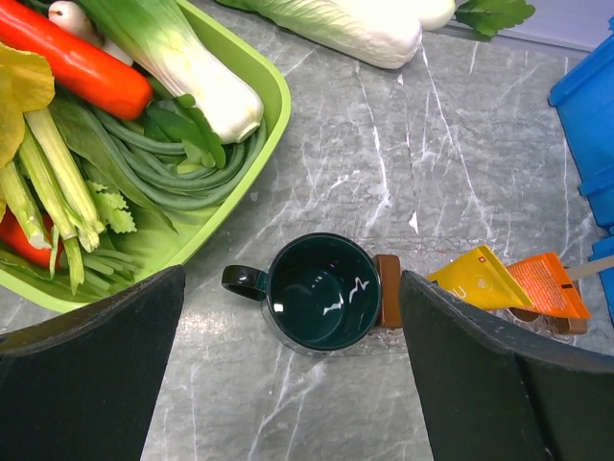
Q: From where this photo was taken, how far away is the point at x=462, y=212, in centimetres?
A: 43.3
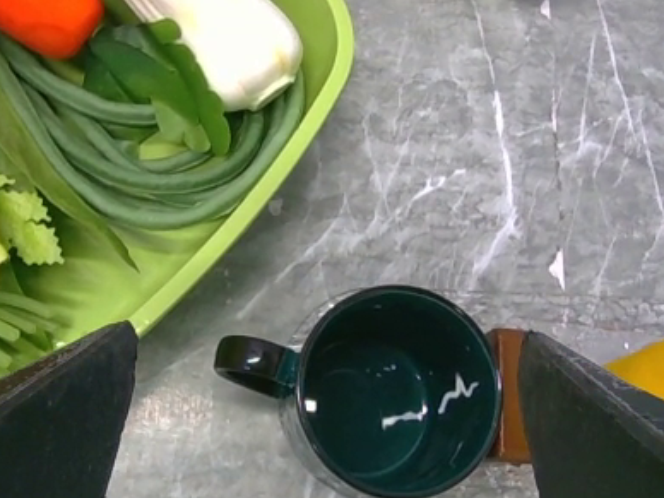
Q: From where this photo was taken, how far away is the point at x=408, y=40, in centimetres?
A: 44.4
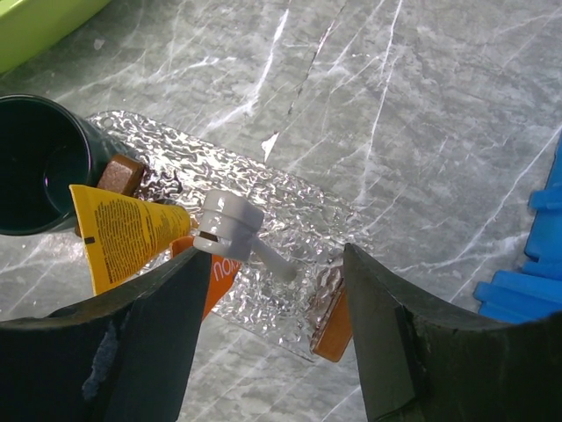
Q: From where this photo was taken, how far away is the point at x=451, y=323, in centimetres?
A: 6.6
